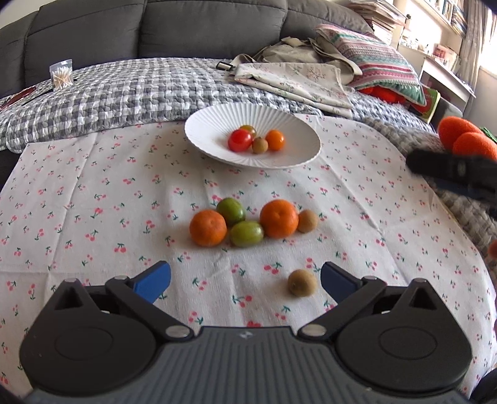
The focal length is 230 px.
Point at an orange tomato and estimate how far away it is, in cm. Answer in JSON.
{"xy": [275, 140], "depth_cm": 35.4}
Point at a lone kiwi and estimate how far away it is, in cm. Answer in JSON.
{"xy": [302, 282], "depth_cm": 19.7}
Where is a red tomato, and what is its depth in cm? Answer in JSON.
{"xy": [239, 140], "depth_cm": 34.3}
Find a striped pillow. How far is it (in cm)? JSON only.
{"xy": [379, 59], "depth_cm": 56.0}
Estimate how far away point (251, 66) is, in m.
0.60
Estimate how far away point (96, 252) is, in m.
0.21
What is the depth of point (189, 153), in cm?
34.3
